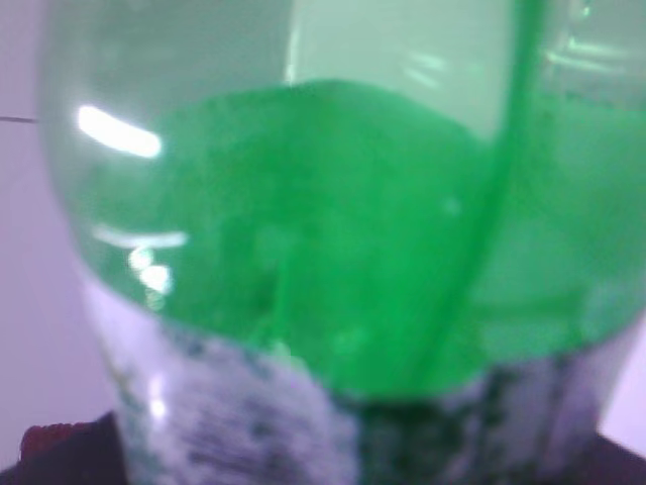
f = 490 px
- Which is at less depth: the spot at (610, 454) or the spot at (8, 76)?
- the spot at (610, 454)
- Tell me how far into the scene the spot at (107, 431) sits, measured from the camera. Report lengths in inches. Round it. Don't use digits.
- three inches
- please estimate depth for the spot at (585, 460)
Report lengths in inches. Round it. Don't use digits.
- three inches
